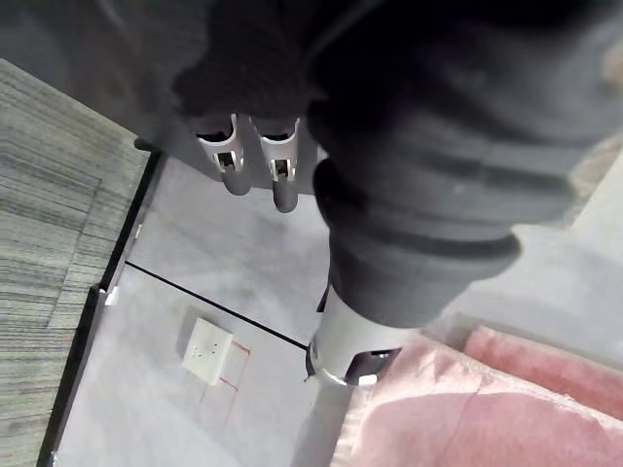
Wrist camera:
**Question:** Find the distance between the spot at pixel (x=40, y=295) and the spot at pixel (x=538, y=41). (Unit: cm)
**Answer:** 79.9

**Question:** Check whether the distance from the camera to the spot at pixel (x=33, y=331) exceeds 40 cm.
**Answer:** Yes.

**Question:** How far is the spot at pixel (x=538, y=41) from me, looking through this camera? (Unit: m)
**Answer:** 0.035

